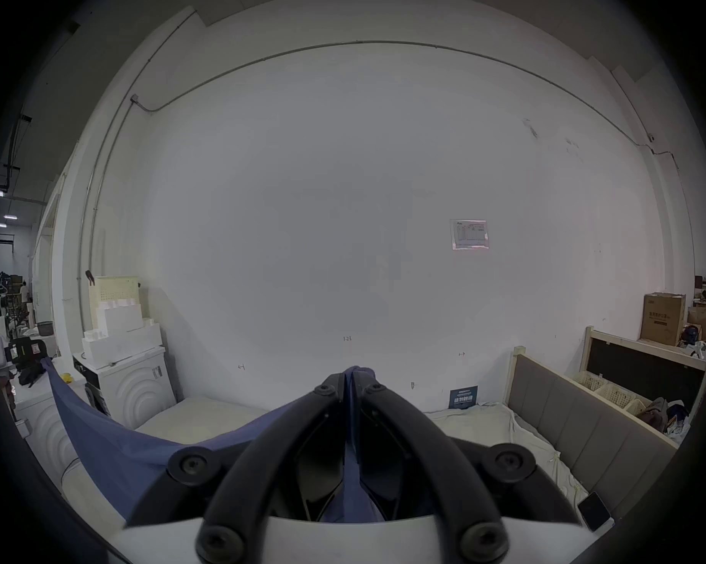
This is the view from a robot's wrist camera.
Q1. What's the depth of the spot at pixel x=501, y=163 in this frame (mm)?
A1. 1019 millimeters

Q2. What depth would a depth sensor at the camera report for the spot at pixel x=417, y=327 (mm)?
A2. 1065 millimeters

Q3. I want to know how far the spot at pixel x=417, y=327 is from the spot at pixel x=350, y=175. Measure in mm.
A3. 872 millimeters

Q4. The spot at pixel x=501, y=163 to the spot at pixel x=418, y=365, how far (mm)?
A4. 1312 millimeters

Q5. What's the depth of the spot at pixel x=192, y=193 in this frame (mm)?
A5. 1123 millimeters

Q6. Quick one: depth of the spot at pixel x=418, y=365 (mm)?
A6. 1066 millimeters

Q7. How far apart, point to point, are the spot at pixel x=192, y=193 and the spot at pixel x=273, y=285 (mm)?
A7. 889 millimeters

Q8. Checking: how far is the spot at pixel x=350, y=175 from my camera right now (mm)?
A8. 1075 millimeters

